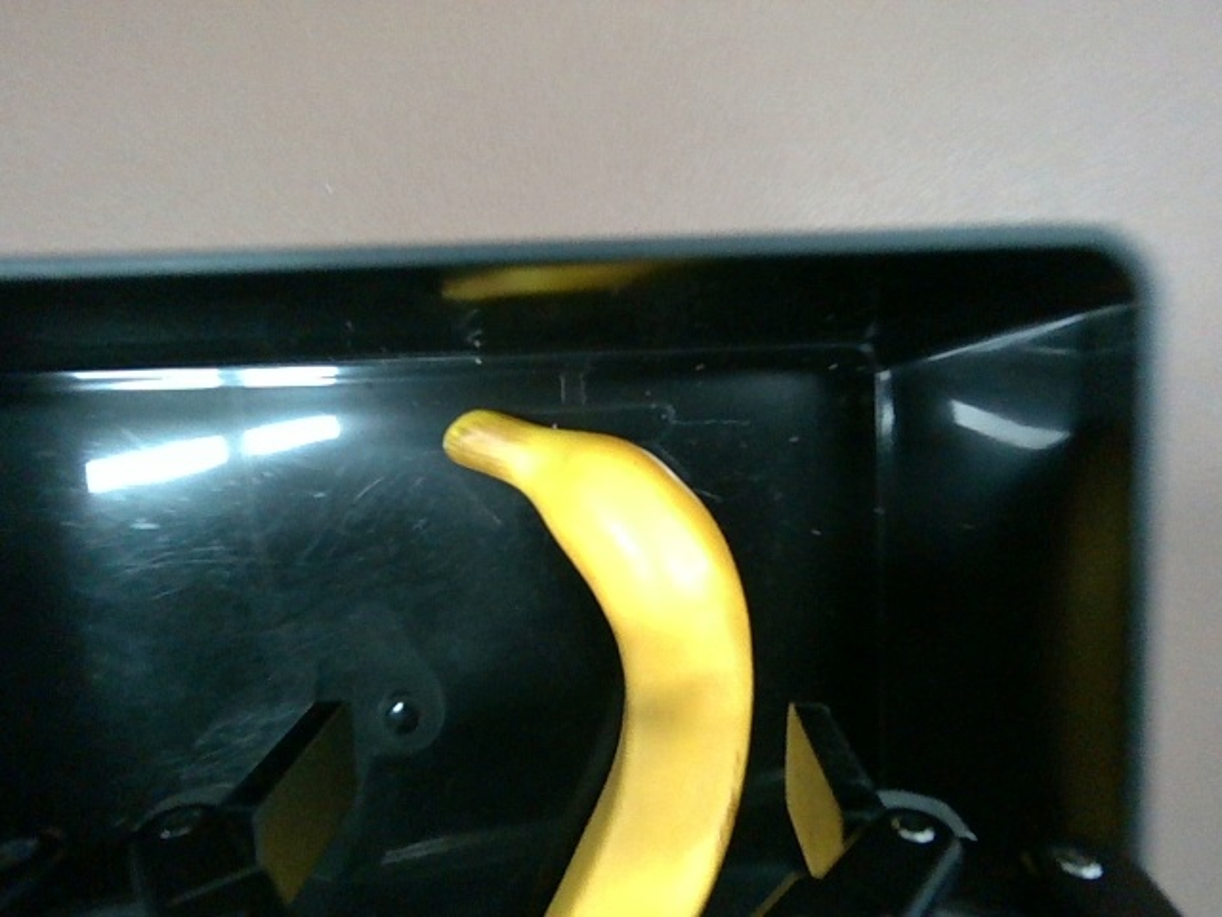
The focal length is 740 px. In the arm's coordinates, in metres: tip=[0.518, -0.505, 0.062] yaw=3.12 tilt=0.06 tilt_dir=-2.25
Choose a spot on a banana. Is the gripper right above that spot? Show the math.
Banana: pixel (659, 633)
Where the gripper would land: (576, 663)
Gap right in the image ≈ 0.022 m
Gap up in the image ≈ 0.019 m
Image right, in the arm's axes = (cos(yaw), sin(yaw)) = (cos(3.12), sin(3.12)) = (-1.000, 0.022)
Image up, in the arm's axes = (-sin(yaw), cos(yaw)) = (-0.022, -1.000)
Move = gap right × image right + gap up × image up = 0.022 × (-1.000, 0.022) + 0.019 × (-0.022, -1.000) = (-0.022, -0.019) m
Goal = tip + move = (0.518, -0.505) + (-0.022, -0.019) = (0.496, -0.524) m
Length of the move = √((-0.022)² + (-0.019)²) = 0.029 m
Lined up (within 0.02 m)? 0.029 ≥ 0.02, so no
